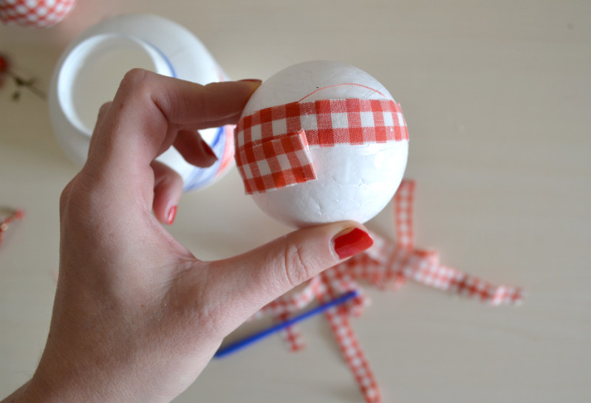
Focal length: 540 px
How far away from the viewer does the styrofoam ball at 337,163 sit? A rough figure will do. Around 9 inches.
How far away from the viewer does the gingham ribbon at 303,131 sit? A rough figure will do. Around 8 inches.
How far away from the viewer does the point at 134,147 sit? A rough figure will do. Around 9 inches.
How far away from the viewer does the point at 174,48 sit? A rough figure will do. Around 12 inches.
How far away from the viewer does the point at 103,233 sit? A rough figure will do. Around 9 inches.
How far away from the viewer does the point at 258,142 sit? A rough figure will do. Around 9 inches.
